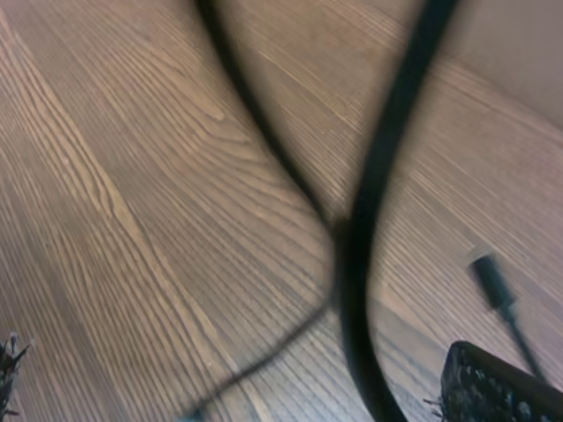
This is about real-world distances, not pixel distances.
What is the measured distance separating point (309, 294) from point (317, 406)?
0.241 ft

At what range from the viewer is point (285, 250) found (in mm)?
334

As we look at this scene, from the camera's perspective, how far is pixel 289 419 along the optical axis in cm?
26.8

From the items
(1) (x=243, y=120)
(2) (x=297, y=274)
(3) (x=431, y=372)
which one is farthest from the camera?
(1) (x=243, y=120)

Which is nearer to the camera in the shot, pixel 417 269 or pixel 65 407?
pixel 65 407

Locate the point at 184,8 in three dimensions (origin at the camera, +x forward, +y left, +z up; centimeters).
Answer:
(50.9, 11.6, 24.4)

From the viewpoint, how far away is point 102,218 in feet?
1.096

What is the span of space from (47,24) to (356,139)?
0.376m

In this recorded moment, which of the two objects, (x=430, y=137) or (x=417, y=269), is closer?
(x=417, y=269)

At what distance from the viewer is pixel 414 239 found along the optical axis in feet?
1.149

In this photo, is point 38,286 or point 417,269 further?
point 417,269

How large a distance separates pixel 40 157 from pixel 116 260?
13.1 centimetres

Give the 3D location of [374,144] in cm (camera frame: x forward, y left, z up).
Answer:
(40.6, -8.3, 6.0)

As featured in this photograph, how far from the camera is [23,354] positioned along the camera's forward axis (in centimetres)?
27.1

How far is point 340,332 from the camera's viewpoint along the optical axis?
0.992 ft

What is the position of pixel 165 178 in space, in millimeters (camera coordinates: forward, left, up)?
(362, 98, 28)

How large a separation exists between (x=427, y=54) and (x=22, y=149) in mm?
426

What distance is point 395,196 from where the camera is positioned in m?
0.373

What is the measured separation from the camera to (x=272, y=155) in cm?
38.8

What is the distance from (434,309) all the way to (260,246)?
13.1cm

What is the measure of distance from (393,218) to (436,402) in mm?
137

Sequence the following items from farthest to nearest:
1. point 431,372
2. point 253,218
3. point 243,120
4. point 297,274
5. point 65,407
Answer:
point 243,120 → point 253,218 → point 297,274 → point 431,372 → point 65,407

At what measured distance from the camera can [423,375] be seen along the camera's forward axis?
292mm
